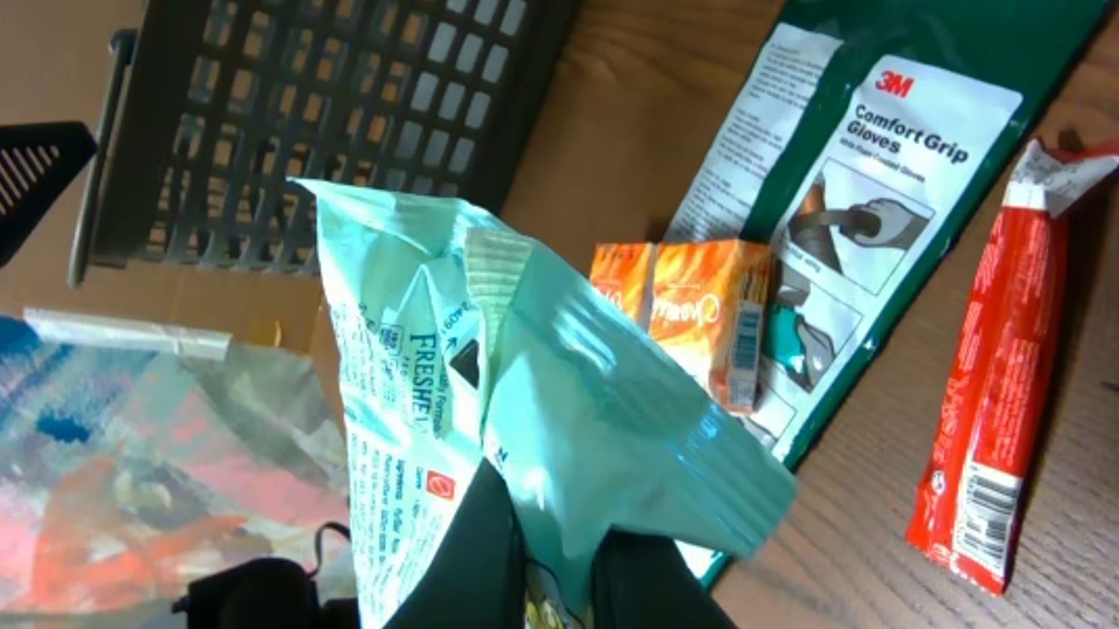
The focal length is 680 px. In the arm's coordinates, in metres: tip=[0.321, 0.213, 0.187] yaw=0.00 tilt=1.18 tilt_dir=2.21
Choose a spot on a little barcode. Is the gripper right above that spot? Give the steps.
Little barcode: pixel (988, 509)
Spot straight below the gripper: (1105, 526)
Error right in the image ≈ -0.027 m
Error up in the image ≈ 0.005 m
Image right, in the arm's axes = (cos(yaw), sin(yaw)) = (cos(0.00), sin(0.00)) = (1.000, 0.000)
Image up, in the arm's axes = (-sin(yaw), cos(yaw)) = (0.000, 1.000)
Move = error right × image right + error up × image up = -0.027 × (1.000, 0.000) + 0.005 × (0.000, 1.000) = (-0.027, 0.005) m
Target = tip + move = (0.321, 0.213) + (-0.027, 0.005) = (0.294, 0.218) m
Length of the move = √((-0.027)² + 0.005²) = 0.027 m
Lined up (within 0.02 m)? 0.027 ≥ 0.02, so no
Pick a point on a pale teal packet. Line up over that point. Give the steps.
Pale teal packet: pixel (501, 367)
Spot straight below the gripper: (1105, 526)
Error right in the image ≈ 0.009 m, ignoring height (the point only appears left of the landing spot because of the viewpoint)
Error up in the image ≈ 0.016 m
Image right, in the arm's axes = (cos(yaw), sin(yaw)) = (cos(0.00), sin(0.00)) = (1.000, 0.000)
Image up, in the arm's axes = (-sin(yaw), cos(yaw)) = (0.000, 1.000)
Move = error right × image right + error up × image up = 0.009 × (1.000, 0.000) + 0.016 × (0.000, 1.000) = (0.009, 0.016) m
Target = tip + move = (0.321, 0.213) + (0.009, 0.016) = (0.330, 0.229) m
Length of the move = √(0.009² + 0.016²) = 0.018 m
Lined up before moving (within 0.02 m)? 0.018 < 0.02, so yes
